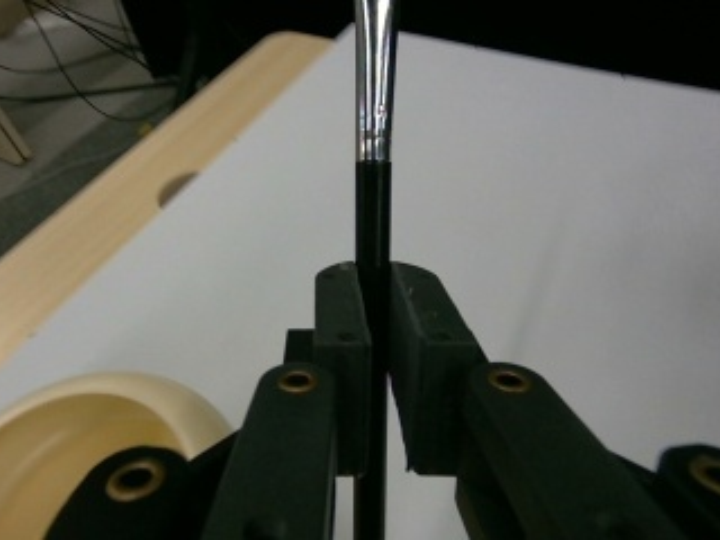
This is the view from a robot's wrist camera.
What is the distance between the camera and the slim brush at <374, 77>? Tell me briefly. Around 89 millimetres.
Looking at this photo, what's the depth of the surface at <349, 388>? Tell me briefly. Roughly 73 millimetres.
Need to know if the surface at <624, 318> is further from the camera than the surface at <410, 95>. no
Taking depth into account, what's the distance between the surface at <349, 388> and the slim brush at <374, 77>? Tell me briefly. About 55 millimetres.
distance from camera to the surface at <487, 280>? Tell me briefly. 290 millimetres from the camera.
